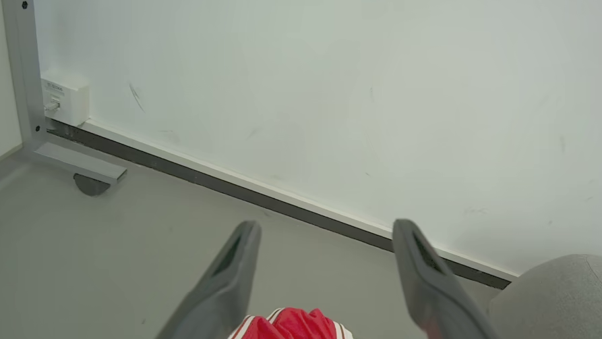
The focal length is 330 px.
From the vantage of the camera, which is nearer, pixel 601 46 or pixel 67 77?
pixel 601 46

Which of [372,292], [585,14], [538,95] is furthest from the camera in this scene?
[372,292]

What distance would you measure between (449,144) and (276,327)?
542 mm

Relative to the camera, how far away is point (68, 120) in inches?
30.19

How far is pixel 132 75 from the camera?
0.743 m

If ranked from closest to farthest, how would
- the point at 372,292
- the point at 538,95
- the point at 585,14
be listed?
the point at 585,14 < the point at 538,95 < the point at 372,292

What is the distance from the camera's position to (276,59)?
2.244 ft

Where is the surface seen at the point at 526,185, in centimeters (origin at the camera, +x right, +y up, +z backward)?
(53.3, -3.6, -74.1)

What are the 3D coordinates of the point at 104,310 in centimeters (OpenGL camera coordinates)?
(-32.3, -23.1, -52.9)

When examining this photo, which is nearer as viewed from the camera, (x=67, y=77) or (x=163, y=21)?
(x=163, y=21)

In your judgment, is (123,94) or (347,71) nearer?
(347,71)

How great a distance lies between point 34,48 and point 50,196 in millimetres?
284

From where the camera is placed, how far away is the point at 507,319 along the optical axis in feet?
1.931

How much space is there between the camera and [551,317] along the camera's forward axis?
507 mm

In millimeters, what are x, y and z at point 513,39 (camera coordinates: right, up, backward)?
(393, 241, -603)

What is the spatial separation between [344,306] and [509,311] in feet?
1.082

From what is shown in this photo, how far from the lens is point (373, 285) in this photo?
2.509ft

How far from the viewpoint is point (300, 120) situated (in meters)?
0.742

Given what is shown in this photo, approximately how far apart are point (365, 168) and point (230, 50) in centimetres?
38.7

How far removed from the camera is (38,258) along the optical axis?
1.861ft

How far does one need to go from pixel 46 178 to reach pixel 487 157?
966 mm

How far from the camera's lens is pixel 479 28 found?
0.603 metres

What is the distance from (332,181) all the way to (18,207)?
64.6cm
